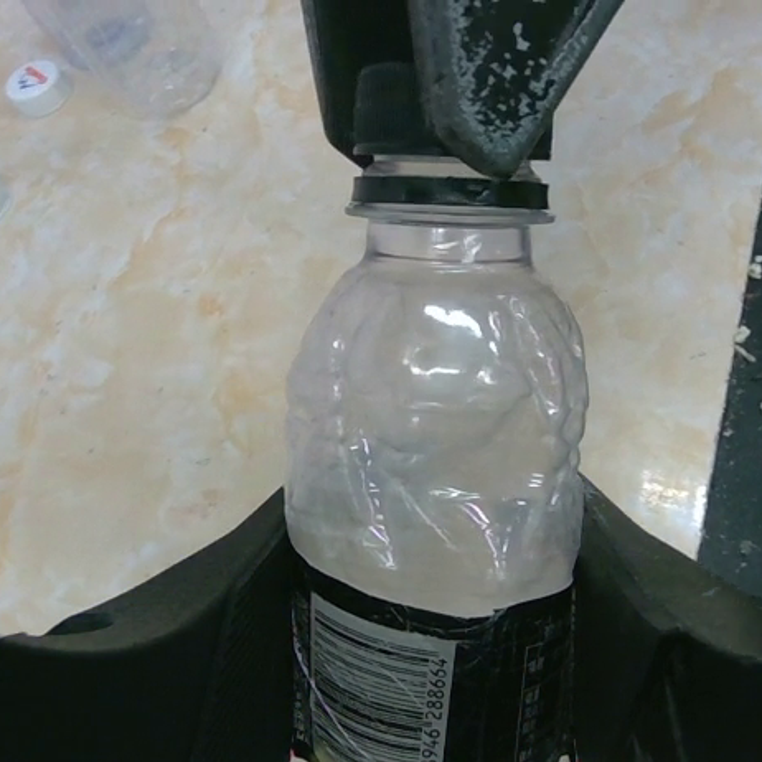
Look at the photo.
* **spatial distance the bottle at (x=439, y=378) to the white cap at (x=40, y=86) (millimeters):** 387
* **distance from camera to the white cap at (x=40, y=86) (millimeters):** 377
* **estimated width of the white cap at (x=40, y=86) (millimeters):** 31
